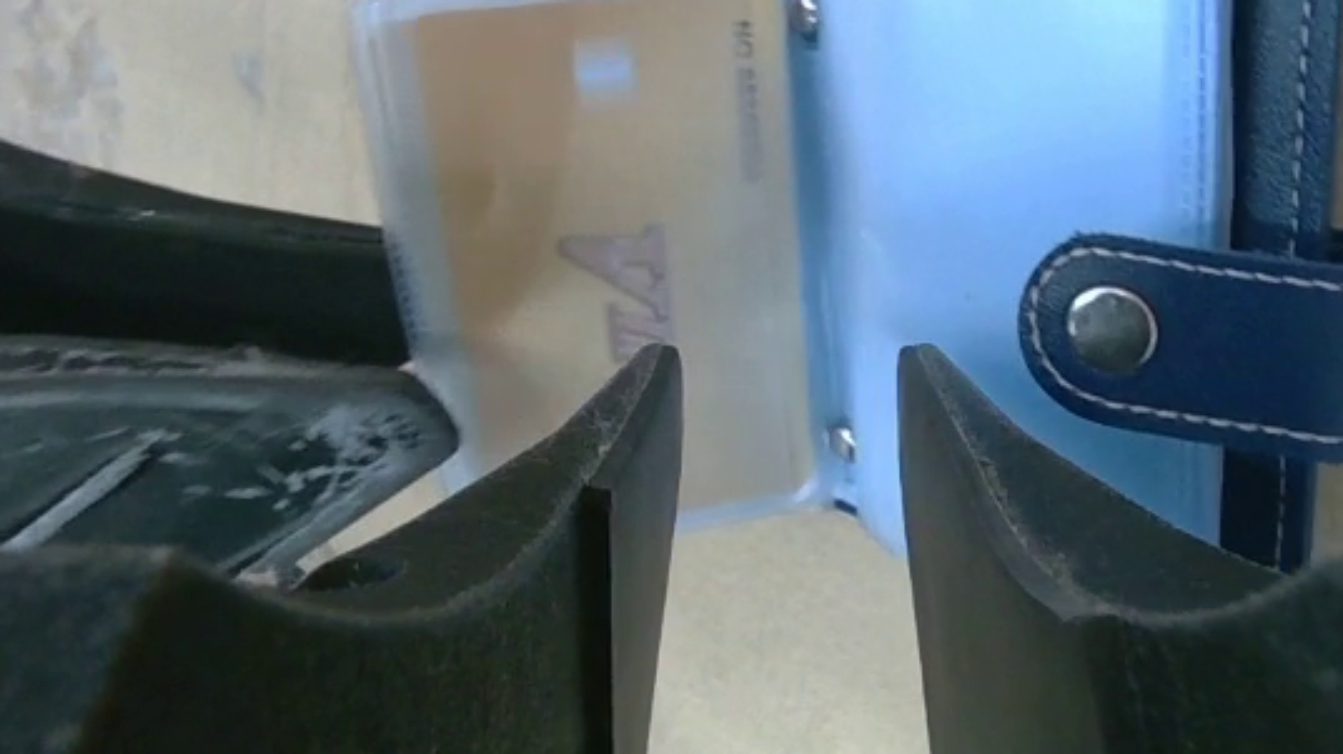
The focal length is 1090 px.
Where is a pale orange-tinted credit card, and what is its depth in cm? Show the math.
Position in the image: (605, 101)
Endpoints: (450, 273), (797, 238)
Size in the image = sqrt((797 - 450)^2 + (273 - 238)^2) = 349 px
Actual size ≈ 5.1 cm
Depth = focal length * actual size / size in the image = 1090 * 5.1 / 349 = 15.9 cm
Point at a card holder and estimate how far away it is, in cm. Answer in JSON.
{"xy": [1203, 331], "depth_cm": 11.6}
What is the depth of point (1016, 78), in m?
0.14
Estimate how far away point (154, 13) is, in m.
0.32
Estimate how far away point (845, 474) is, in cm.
18.1
